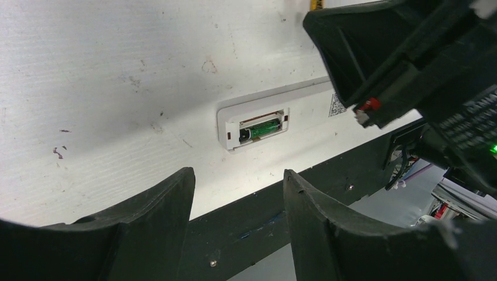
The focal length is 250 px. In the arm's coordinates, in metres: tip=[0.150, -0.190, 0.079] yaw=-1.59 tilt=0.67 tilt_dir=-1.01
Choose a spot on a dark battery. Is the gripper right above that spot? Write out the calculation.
Dark battery: at (268, 127)
Spot straight below the gripper: (191, 125)
Error right in the image ≈ 0.061 m
Error up in the image ≈ -0.011 m
Image right, in the arm's axes = (cos(yaw), sin(yaw)) = (cos(-1.59), sin(-1.59)) = (-0.019, -1.000)
Image up, in the arm's axes = (-sin(yaw), cos(yaw)) = (1.000, -0.019)
Move = error right × image right + error up × image up = 0.061 × (-0.019, -1.000) + (-0.011) × (1.000, -0.019) = (-0.012, -0.061) m
New position = tip + move = (0.150, -0.190) + (-0.012, -0.061) = (0.138, -0.251) m
Length of the move = √((-0.012)² + (-0.061)²) = 0.062 m
Lined up (within 0.02 m)? 0.062 ≥ 0.02, so no
